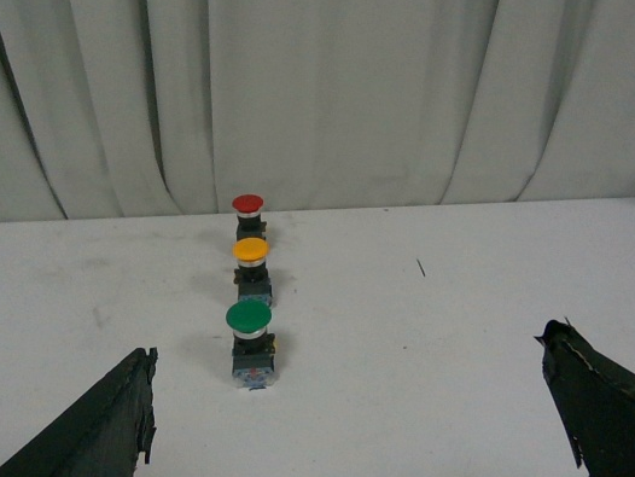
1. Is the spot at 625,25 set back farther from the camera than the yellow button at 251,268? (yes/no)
Yes
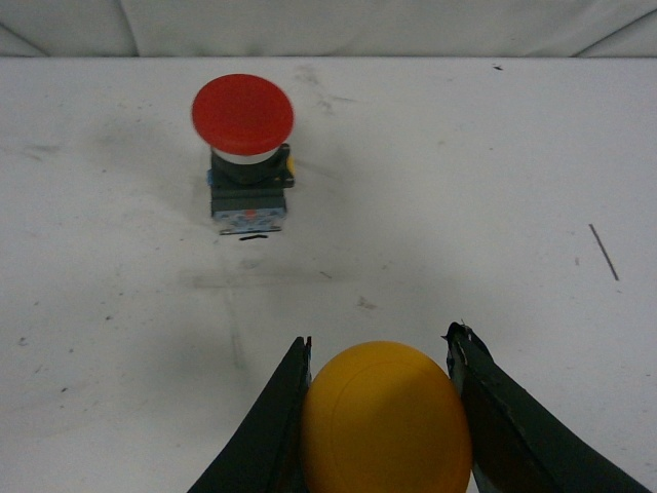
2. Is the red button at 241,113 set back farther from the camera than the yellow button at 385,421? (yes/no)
Yes
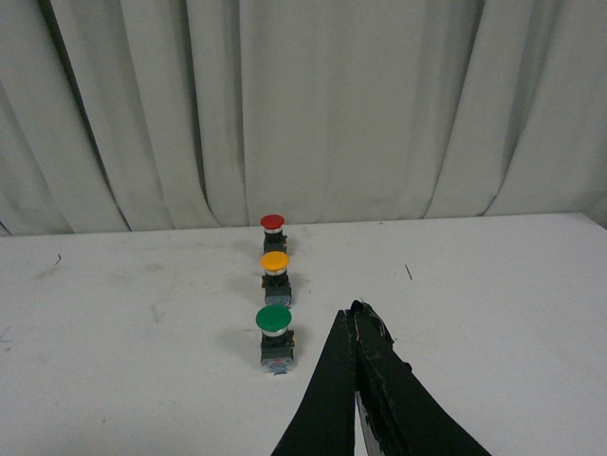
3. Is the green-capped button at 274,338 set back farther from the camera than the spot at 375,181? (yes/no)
No
